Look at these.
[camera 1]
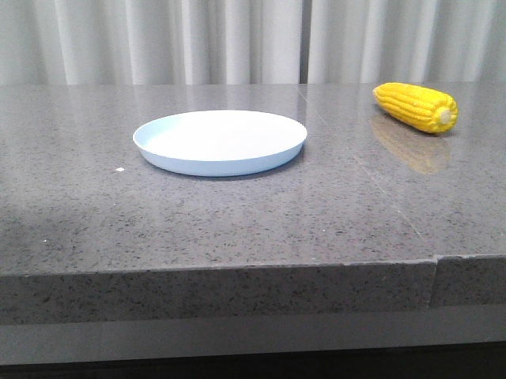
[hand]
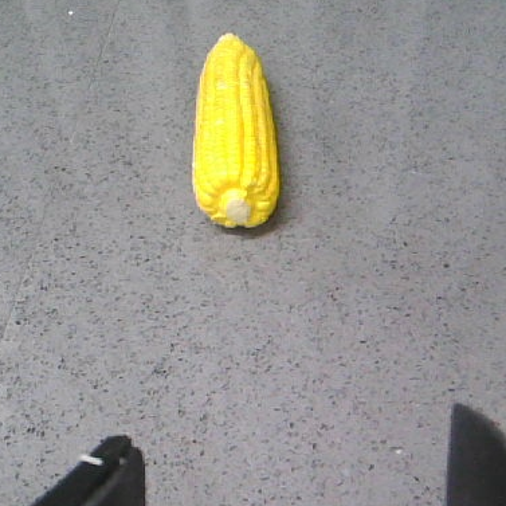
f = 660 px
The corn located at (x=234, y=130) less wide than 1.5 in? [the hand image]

no

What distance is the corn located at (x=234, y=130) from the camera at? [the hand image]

around 14.9 in

